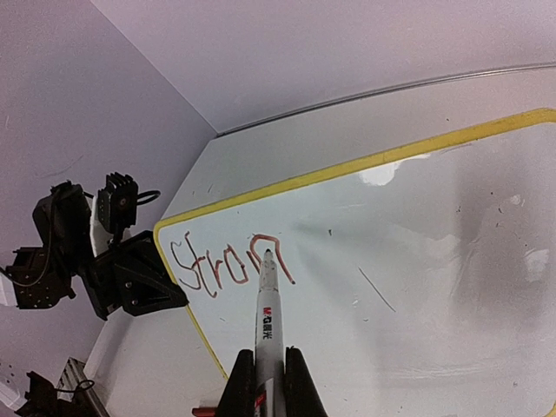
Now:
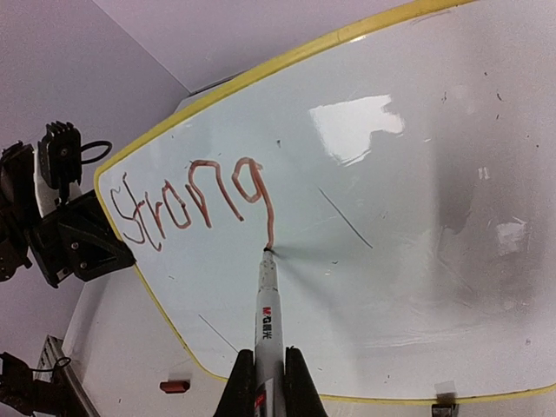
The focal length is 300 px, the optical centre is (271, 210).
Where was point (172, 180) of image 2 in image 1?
[234, 245]
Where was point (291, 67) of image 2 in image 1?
[345, 176]
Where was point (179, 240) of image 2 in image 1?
[235, 291]
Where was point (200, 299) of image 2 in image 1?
[245, 341]
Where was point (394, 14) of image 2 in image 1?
[428, 143]
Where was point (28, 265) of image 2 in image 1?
[72, 296]
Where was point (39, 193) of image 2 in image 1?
[94, 235]
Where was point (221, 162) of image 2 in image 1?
[281, 238]
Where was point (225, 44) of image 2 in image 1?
[255, 90]
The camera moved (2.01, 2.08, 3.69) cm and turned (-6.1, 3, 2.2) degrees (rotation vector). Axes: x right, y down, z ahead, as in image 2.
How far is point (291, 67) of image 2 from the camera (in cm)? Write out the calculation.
In image 1: (345, 176)
Lens distortion: too large to triangulate
Estimated depth ≈ 10.3 cm
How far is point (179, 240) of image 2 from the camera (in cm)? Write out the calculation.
In image 1: (235, 291)
Lens distortion: small
Corrected for the turn = (235, 291) rotated by (6.1, -3, -2.2) degrees = (222, 260)
Parallax in x = 222 − 179 = 43 px
Pixels from centre = 222 − 271 = -49 px
Depth = (focal length × move right − pixels from centre × move ahead) ÷ parallax = (300 × 2.01 − (-49) × 3.69) ÷ 43 = (603 − (-180.81)) ÷ 43 = 783.81 ÷ 43 = 18.2 cm
